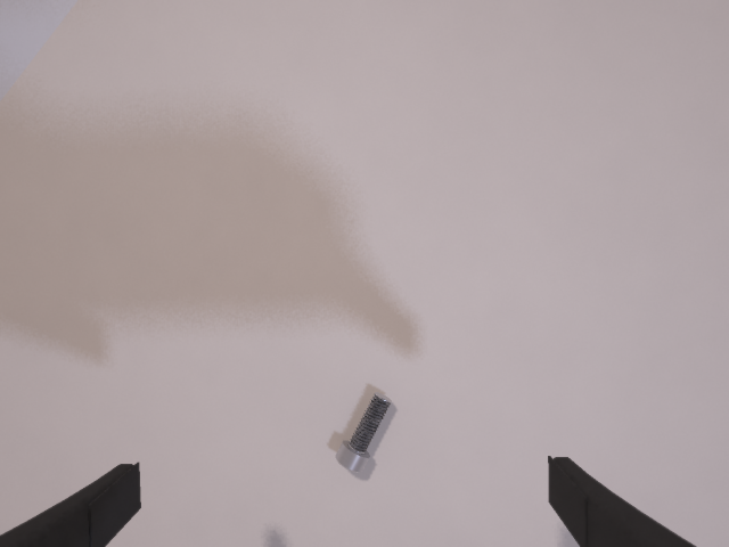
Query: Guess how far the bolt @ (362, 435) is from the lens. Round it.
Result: 21 centimetres
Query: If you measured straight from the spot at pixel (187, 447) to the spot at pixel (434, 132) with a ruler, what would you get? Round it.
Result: 16 centimetres
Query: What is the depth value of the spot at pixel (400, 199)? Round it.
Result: 22 centimetres
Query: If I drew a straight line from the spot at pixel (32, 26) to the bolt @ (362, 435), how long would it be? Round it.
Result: 21 centimetres
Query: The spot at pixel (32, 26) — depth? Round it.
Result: 22 centimetres
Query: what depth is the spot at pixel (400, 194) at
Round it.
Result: 22 centimetres
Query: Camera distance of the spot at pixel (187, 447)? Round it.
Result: 22 centimetres
